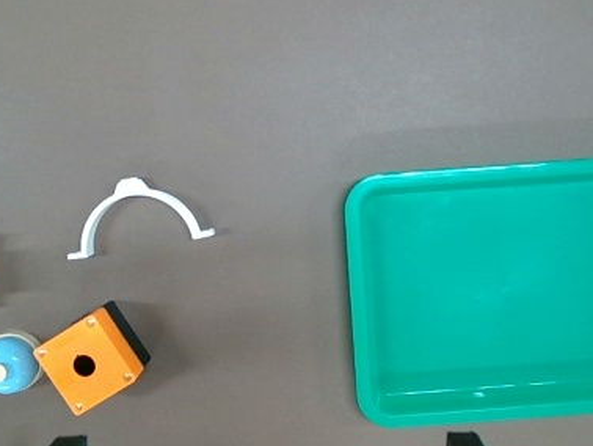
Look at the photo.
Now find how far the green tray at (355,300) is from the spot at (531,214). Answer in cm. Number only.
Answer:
20.6
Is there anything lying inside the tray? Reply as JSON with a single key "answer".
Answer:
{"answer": "no"}
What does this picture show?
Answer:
It shows a green tray, a white curved bracket, an orange and black box and a blue rounded object on a grey-brown surface.
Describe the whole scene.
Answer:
A few objects lie on a plain grey-brown surface seen from above. There is an empty green tray on the right, a white arched bracket on the left, and below the bracket an orange and black box with a round hole in its face. A blue rounded object is partly visible at the left edge, next to the box.
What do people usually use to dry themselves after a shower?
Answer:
A towel
